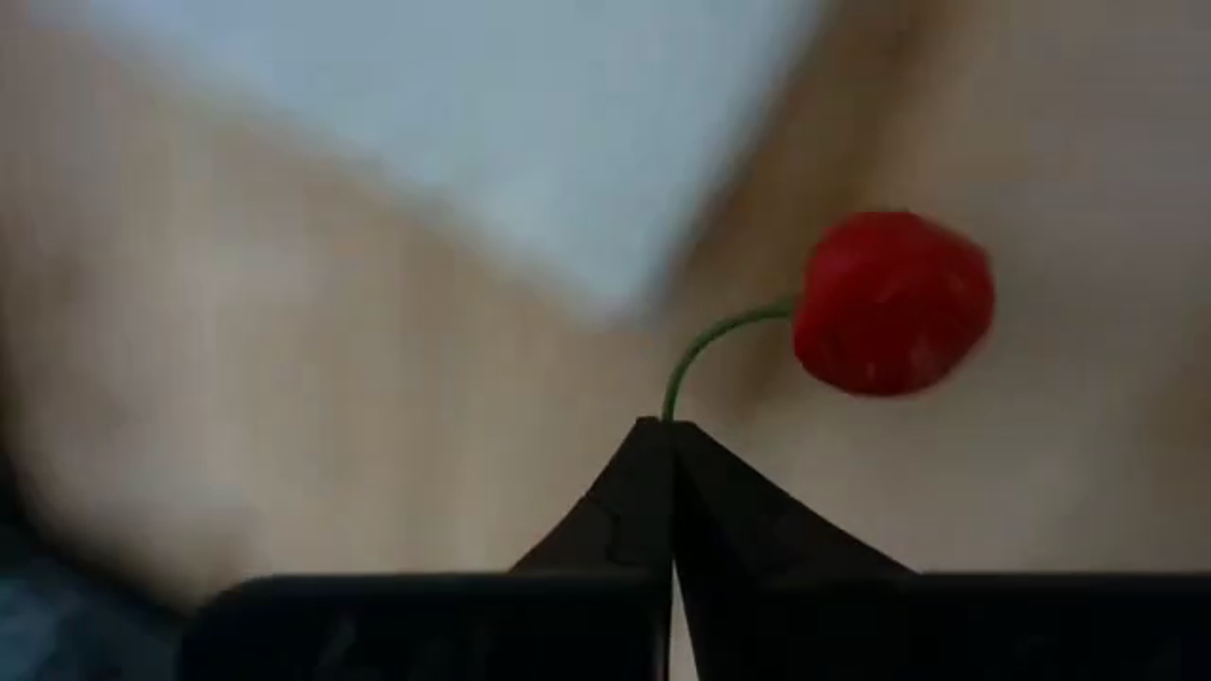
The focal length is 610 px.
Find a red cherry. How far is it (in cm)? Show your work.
Pixel: (894, 314)
Endpoints: (895, 212), (895, 394)
Apparent span = 394 − 212 = 182 px
True span ≈ 2.7 cm
Depth = focal length × true span / apparent span = 610 × 2.7 / 182 = 9.0 cm
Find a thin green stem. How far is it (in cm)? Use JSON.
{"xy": [780, 311], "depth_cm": 10.0}
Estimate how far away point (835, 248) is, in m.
0.091
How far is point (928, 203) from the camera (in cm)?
8.7
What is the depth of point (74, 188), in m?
0.149
